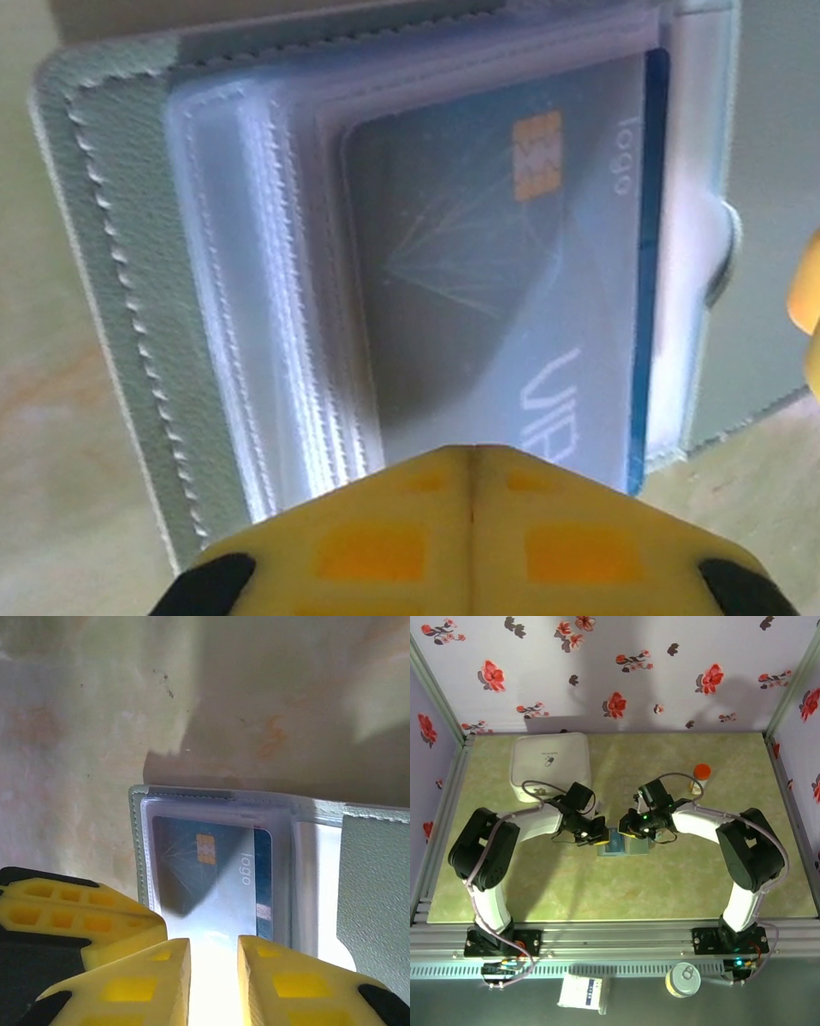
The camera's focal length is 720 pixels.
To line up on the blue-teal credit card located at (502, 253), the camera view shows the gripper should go up.
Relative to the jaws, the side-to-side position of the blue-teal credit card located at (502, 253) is 0.4 cm to the right.
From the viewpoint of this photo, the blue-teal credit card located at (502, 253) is 9.6 cm away.
